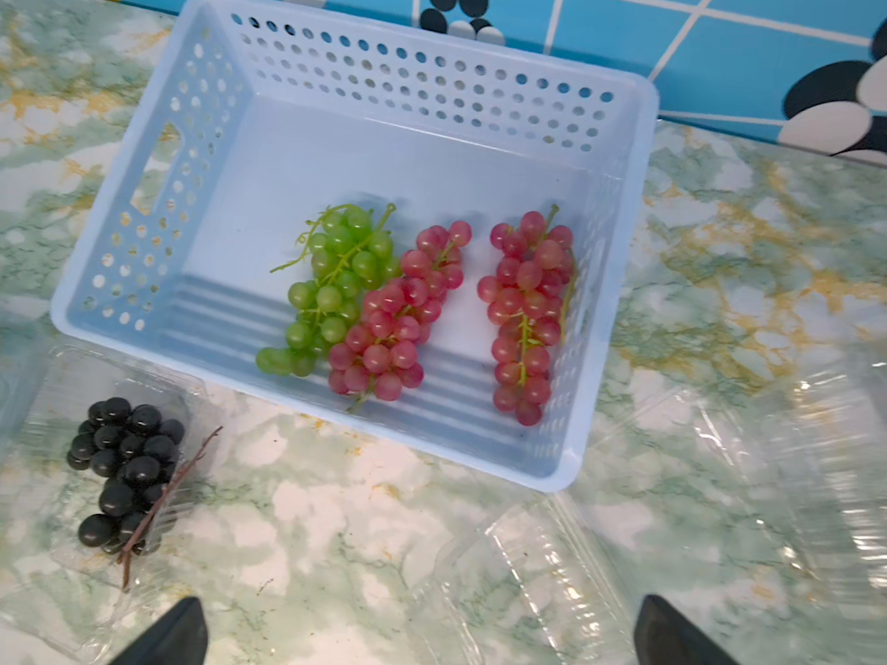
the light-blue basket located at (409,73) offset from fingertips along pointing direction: 13.1 in
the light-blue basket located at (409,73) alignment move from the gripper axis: 0.1 in left and 5.0 in up
